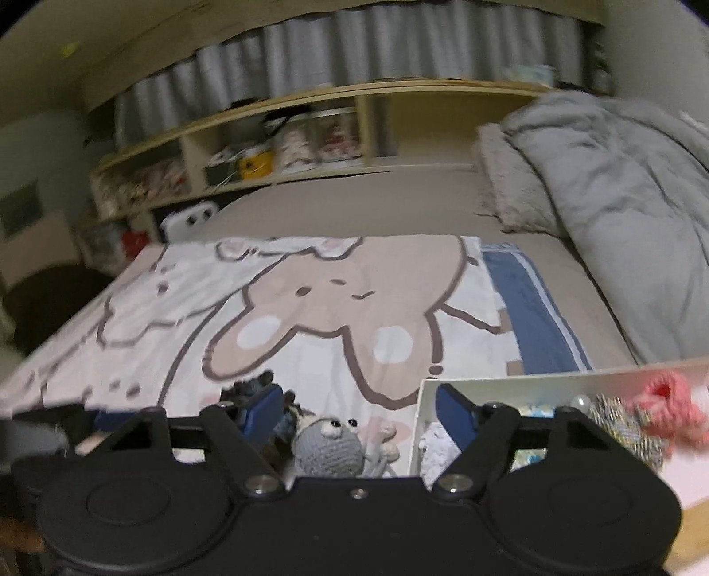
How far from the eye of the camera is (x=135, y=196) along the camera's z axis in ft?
4.188

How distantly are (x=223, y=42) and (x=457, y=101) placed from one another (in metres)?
1.081

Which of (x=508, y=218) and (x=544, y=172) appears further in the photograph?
(x=508, y=218)

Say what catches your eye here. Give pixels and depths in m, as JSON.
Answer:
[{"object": "grey crochet toy", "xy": [328, 445], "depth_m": 0.210}]

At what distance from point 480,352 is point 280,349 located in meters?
0.216

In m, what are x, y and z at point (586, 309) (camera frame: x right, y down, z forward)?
(0.312, 0.004, 0.384)

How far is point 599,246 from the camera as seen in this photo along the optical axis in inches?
15.80

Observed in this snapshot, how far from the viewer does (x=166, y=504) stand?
43 mm

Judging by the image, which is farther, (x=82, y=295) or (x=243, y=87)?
(x=243, y=87)

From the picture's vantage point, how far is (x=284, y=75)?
109.7cm

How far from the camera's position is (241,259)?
563 mm

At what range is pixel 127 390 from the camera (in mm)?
309

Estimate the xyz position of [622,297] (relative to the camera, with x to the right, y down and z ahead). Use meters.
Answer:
(0.340, -0.011, 0.331)

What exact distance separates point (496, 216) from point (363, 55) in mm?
907

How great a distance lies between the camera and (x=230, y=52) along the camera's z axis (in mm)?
1079

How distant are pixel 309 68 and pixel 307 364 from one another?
50.88 inches

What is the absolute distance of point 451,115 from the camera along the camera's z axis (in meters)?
1.067

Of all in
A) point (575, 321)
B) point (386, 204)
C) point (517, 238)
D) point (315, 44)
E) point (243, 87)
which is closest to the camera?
point (575, 321)
